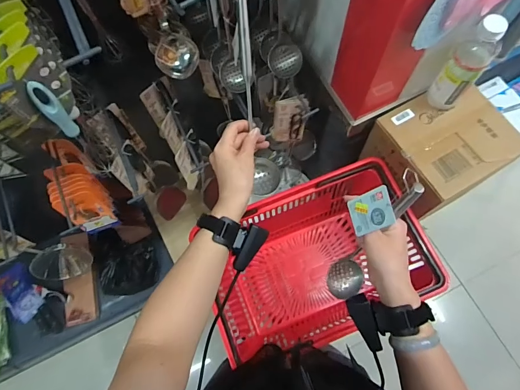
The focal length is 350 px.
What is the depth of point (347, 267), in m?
0.475
